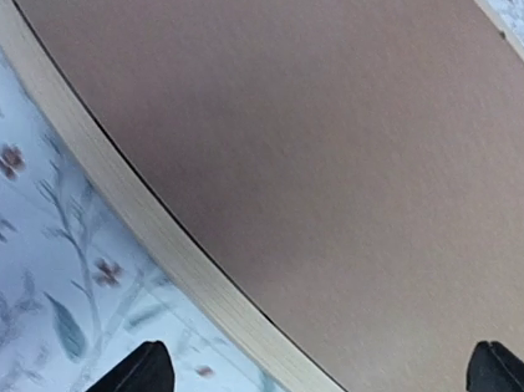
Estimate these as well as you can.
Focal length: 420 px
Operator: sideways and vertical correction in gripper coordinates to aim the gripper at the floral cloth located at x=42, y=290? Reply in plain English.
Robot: Move the gripper 5.3 inches to the left and 1.8 inches down.
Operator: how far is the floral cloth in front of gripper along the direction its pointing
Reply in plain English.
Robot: Close to 2.4 inches.
